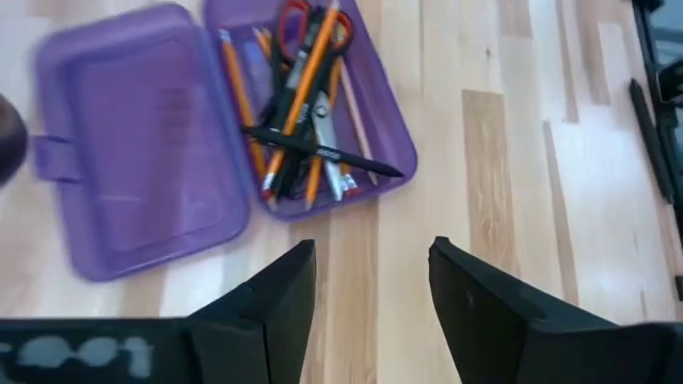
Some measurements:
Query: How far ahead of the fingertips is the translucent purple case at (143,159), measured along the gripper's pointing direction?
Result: 19.1 cm
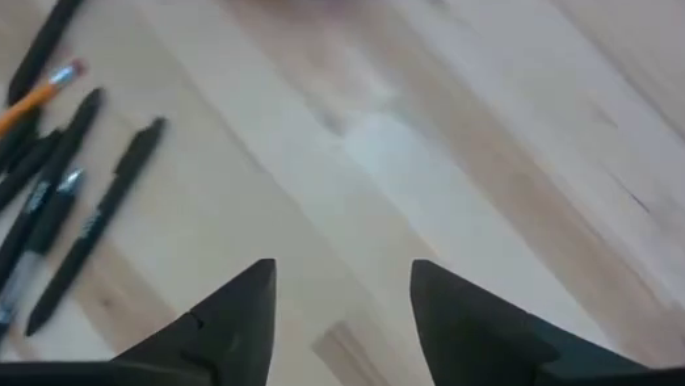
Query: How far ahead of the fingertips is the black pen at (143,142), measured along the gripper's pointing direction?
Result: 15.1 cm
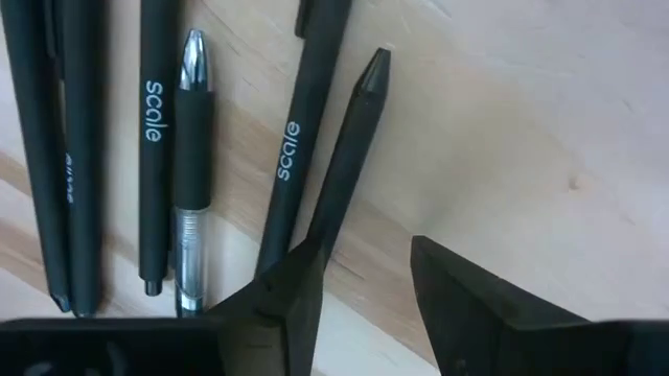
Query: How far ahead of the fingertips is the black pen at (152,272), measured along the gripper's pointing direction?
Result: 0.8 cm
